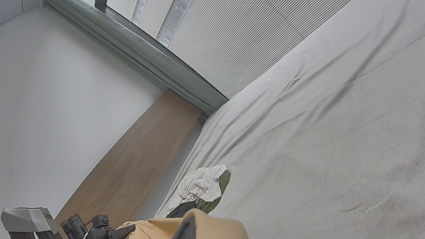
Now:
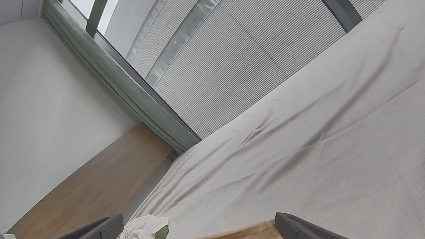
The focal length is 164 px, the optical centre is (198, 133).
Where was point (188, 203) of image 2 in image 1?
[244, 148]
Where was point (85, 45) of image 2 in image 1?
[100, 22]
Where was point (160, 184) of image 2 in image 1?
[198, 144]
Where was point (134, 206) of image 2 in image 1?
[175, 167]
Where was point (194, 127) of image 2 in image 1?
[219, 88]
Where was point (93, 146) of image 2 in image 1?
[127, 117]
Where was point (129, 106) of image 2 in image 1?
[155, 74]
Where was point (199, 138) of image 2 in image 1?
[226, 98]
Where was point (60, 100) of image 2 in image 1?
[85, 80]
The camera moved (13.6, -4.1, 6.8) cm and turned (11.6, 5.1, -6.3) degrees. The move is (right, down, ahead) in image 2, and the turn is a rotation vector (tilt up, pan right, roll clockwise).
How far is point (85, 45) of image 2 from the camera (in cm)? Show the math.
Same point in image 1: (100, 22)
Lens distortion: too large to triangulate
Estimated depth ≈ 121.0 cm
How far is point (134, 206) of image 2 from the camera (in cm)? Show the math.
Same point in image 1: (175, 167)
Lens distortion: too large to triangulate
Estimated depth ≈ 107.4 cm
